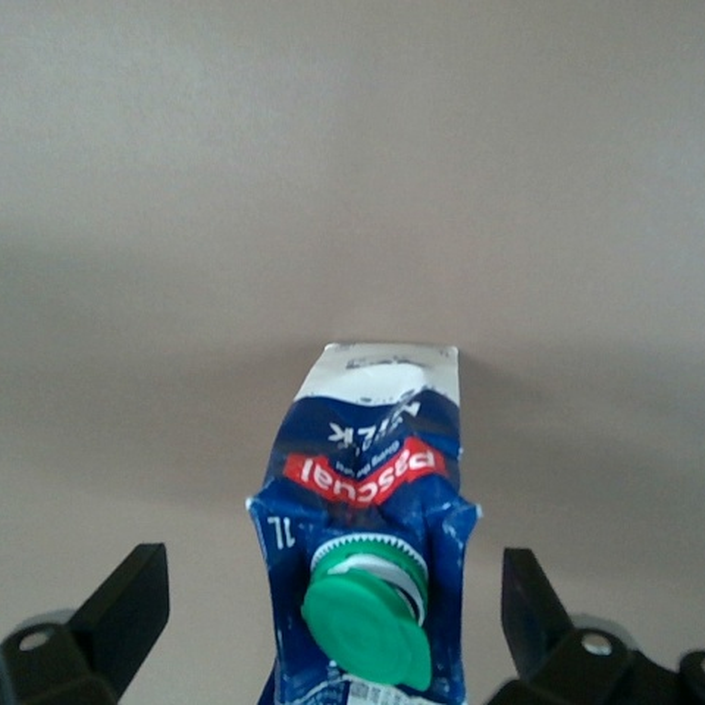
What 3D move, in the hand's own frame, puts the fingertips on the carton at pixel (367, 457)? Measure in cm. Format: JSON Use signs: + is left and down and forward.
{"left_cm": -0.8, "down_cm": -2.5, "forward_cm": 1.9}
